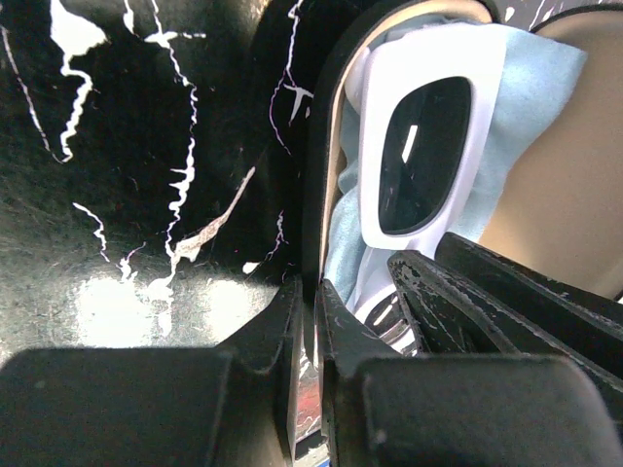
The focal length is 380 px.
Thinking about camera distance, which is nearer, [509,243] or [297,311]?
[297,311]

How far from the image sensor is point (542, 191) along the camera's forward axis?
0.401ft

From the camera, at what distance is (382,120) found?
3.63 inches

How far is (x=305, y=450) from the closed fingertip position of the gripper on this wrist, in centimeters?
22.7

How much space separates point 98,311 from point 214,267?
3.5cm

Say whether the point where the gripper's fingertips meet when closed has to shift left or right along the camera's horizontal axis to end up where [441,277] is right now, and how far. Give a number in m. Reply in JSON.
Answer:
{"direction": "right", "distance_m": 0.041}

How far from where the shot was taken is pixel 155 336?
0.12m

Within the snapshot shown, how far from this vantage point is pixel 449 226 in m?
0.13

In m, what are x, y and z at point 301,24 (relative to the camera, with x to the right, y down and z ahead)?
(-0.003, -0.050, 0.089)

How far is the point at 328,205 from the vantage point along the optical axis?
11.3cm

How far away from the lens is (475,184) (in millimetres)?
128

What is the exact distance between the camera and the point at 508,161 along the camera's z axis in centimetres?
12.1

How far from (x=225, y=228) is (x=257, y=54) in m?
0.05

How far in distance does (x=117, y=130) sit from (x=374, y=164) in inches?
2.39

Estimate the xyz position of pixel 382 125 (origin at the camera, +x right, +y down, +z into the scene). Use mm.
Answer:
(17, -27, 93)

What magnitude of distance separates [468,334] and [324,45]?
0.09 metres

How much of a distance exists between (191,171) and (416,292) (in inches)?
3.14

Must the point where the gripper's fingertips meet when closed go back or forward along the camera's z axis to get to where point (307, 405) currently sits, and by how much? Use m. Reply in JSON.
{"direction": "forward", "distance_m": 0.101}

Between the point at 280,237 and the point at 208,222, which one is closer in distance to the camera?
the point at 208,222

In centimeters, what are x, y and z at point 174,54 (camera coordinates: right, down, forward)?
(-2.8, -3.7, 7.7)

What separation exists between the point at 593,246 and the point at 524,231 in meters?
0.02

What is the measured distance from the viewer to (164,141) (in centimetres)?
8.7

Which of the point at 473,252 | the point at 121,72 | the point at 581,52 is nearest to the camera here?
the point at 121,72

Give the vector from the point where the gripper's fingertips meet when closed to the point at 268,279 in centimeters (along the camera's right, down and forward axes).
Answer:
(-1.5, -0.3, -0.7)

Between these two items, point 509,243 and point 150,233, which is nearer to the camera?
point 150,233

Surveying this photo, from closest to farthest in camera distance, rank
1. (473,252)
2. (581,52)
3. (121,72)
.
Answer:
1. (121,72)
2. (581,52)
3. (473,252)

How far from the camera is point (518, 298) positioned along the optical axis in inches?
4.52
